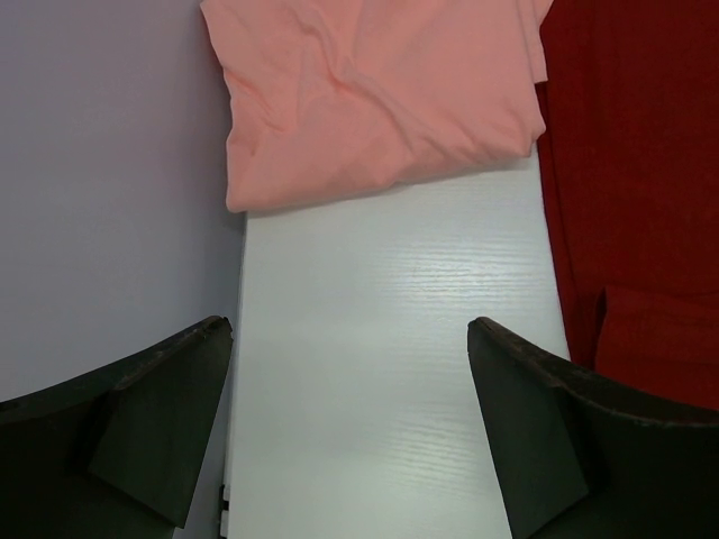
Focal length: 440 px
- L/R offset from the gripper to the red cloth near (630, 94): right by 18.8 cm
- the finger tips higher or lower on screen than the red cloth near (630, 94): lower
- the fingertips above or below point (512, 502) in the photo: above
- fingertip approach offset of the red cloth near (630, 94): 19.9 cm
